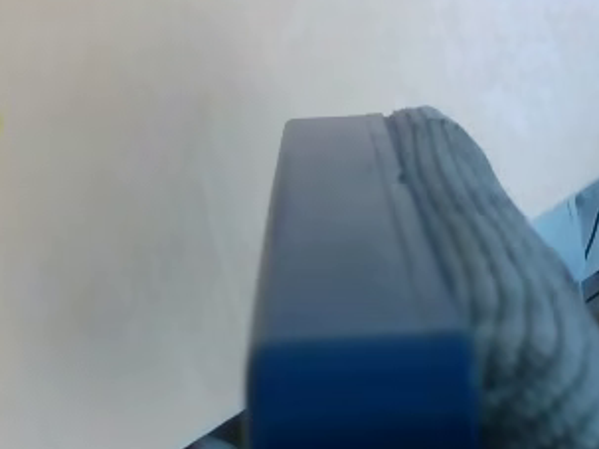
Measured in 3D, the distance from pixel x=335, y=388 to pixel x=163, y=305 is 423 mm.
Pixel x=163, y=305 appears at a camera distance of 492 mm.
Pixel x=161, y=362 is at a depth of 488 mm.
Depth-wise, of pixel x=335, y=388 and pixel x=196, y=64, the nearer is pixel x=335, y=388.
The z-distance from the camera to pixel x=147, y=436 is 479 mm.
